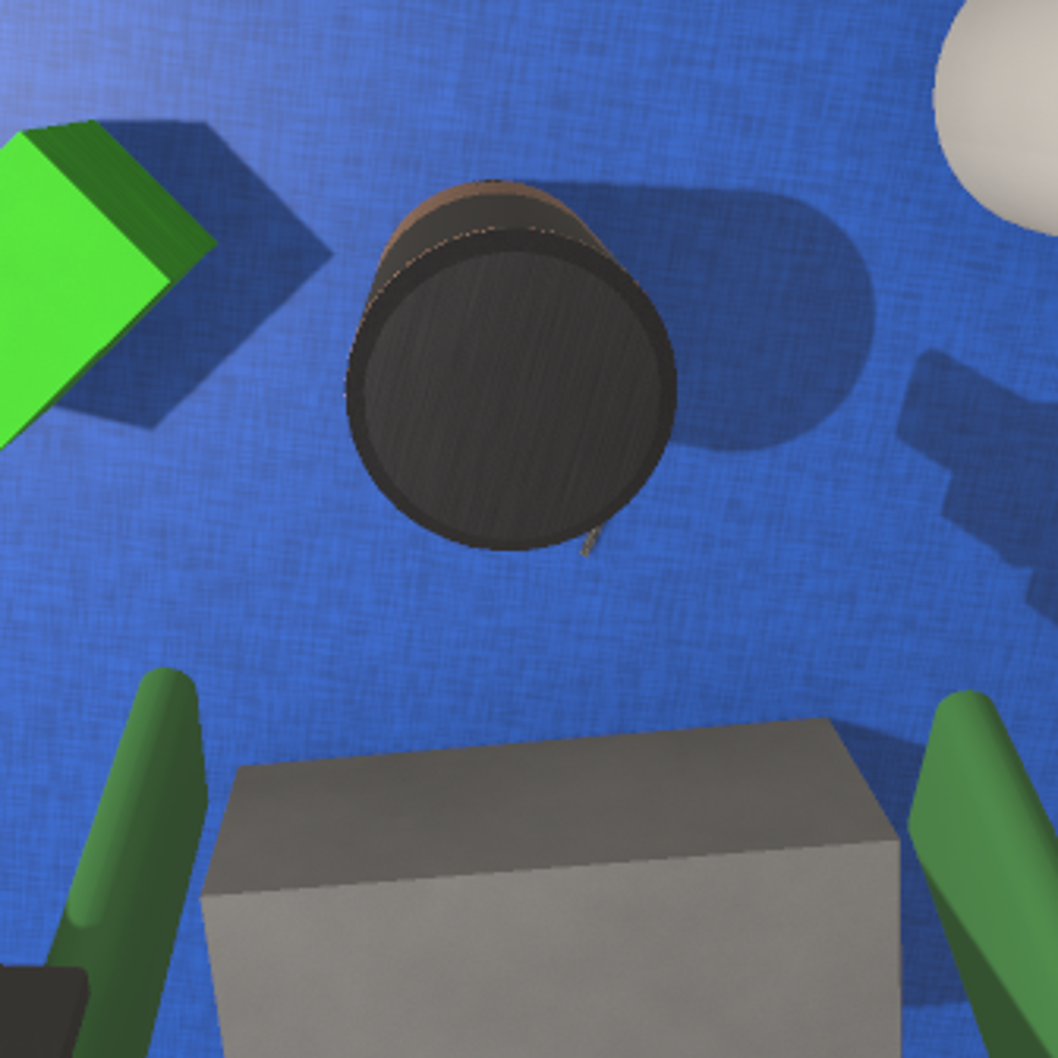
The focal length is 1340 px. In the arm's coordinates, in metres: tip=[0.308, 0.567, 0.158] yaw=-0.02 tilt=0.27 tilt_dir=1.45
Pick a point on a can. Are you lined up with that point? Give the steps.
Can: pixel (508, 373)
Spot straight below the gripper: (505, 432)
Gap right in the image ≈ 0.001 m
Gap up in the image ≈ 0.012 m
Image right, in the arm's axes = (cos(yaw), sin(yaw)) = (cos(-0.02), sin(-0.02)) = (1.000, -0.020)
Image up, in the arm's axes = (-sin(yaw), cos(yaw)) = (0.020, 1.000)
Move = gap right · image right + gap up · image up = 0.001 · (1.000, -0.020) + 0.012 · (0.020, 1.000) = (0.001, 0.012) m
Goal = tip + move = (0.308, 0.567) + (0.001, 0.012) = (0.309, 0.579) m
Length of the move = √(0.001² + 0.012²) = 0.012 m
Lined up (within 0.02 m)? 0.012 < 0.02, so yes
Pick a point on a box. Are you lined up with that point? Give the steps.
Box: pixel (555, 936)
Spot straight below the gripper: (505, 432)
Gap right in the image ≈ 0.020 m
Gap up in the image ≈ -0.152 m
Image right, in the arm's axes = (cos(yaw), sin(yaw)) = (cos(-0.02), sin(-0.02)) = (1.000, -0.020)
Image up, in the arm's axes = (-sin(yaw), cos(yaw)) = (0.020, 1.000)
Move = gap right · image right + gap up · image up = 0.020 · (1.000, -0.020) + (-0.152) · (0.020, 1.000) = (0.017, -0.152) m
Goal = tip + move = (0.308, 0.567) + (0.017, -0.152) = (0.325, 0.415) m
Length of the move = √(0.017² + (-0.152)²) = 0.153 m
Lined up (within 0.02 m)? 0.153 ≥ 0.02, so no
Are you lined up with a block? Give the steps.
Block: pixel (20, 288)
Spot straight below the gripper: (505, 432)
Gap right in the image ≈ -0.110 m
Gap up in the image ≈ 0.018 m
Image right, in the arm's axes = (cos(yaw), sin(yaw)) = (cos(-0.02), sin(-0.02)) = (1.000, -0.020)
Image up, in the arm's axes = (-sin(yaw), cos(yaw)) = (0.020, 1.000)
Move = gap right · image right + gap up · image up = -0.110 · (1.000, -0.020) + 0.018 · (0.020, 1.000) = (-0.110, 0.020) m
Goal = tip + move = (0.308, 0.567) + (-0.110, 0.020) = (0.198, 0.587) m
Length of the move = √((-0.110)² + 0.020²) = 0.112 m
Lined up (within 0.02 m)? 0.112 ≥ 0.02, so no
